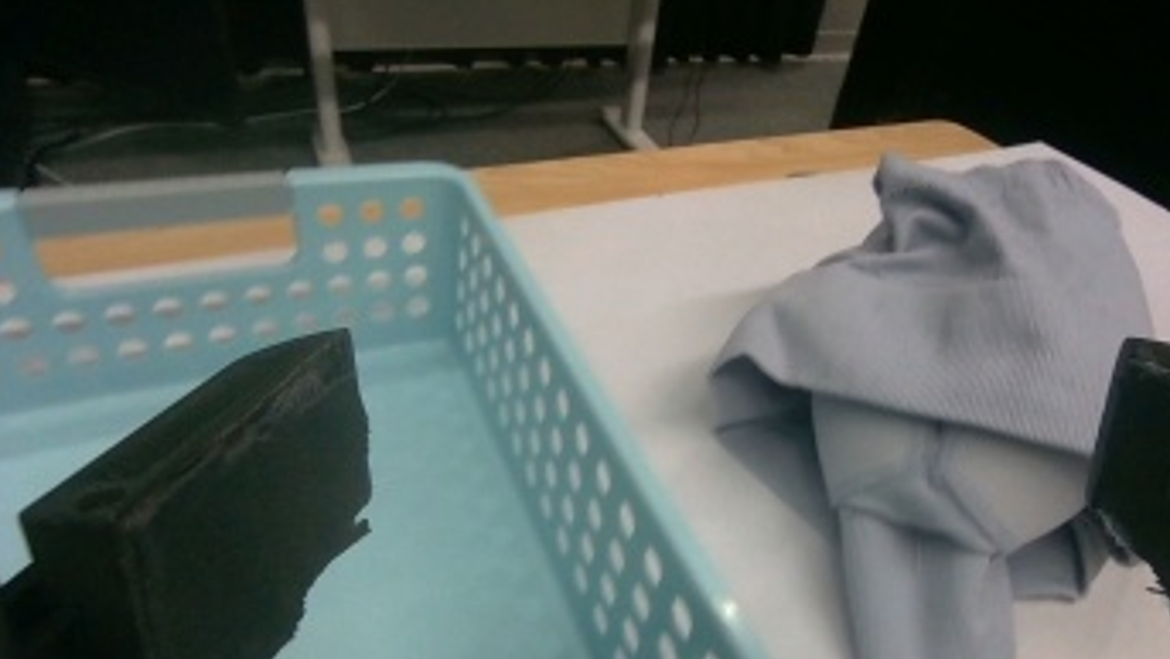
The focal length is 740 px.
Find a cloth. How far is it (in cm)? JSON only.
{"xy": [912, 377], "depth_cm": 25.0}
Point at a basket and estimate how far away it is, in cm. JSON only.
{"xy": [523, 616], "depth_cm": 23.9}
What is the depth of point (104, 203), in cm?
24.6
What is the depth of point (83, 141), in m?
1.570
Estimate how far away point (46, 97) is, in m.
1.668
